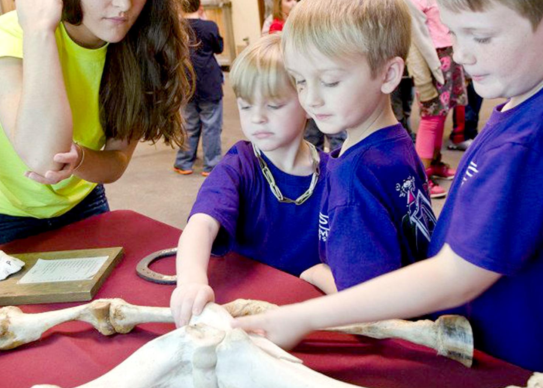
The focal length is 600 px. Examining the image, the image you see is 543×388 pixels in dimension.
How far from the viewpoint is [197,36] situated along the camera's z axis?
4.28 m

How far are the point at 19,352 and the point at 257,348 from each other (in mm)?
471

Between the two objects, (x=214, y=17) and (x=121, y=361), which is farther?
(x=214, y=17)

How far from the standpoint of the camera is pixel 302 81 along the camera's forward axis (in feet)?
3.75

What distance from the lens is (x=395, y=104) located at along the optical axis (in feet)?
13.3

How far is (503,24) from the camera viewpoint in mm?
822

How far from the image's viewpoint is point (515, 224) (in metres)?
0.81

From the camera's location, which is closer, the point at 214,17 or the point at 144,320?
the point at 144,320

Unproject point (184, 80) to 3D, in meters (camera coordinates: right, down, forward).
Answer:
(-0.25, -0.32, 1.70)

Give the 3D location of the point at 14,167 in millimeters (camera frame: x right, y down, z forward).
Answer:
(-672, -69, 1546)

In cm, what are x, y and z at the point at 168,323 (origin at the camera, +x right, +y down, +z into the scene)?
(-18, 23, 108)

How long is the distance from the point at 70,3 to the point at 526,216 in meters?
1.12

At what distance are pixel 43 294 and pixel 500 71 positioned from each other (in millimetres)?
944

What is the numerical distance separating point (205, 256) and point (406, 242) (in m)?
0.39

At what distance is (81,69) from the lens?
155 centimetres

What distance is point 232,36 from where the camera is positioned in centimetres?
889

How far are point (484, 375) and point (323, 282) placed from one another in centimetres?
41

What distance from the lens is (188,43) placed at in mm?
1797

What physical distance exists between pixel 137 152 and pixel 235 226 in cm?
440

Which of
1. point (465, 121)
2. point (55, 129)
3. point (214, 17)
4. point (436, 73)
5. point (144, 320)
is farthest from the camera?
point (214, 17)

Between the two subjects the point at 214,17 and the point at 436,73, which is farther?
the point at 214,17

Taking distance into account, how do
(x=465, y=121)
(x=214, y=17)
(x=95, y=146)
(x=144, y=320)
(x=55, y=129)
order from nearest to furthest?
(x=144, y=320) < (x=55, y=129) < (x=95, y=146) < (x=465, y=121) < (x=214, y=17)

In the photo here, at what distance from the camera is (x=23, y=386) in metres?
0.96
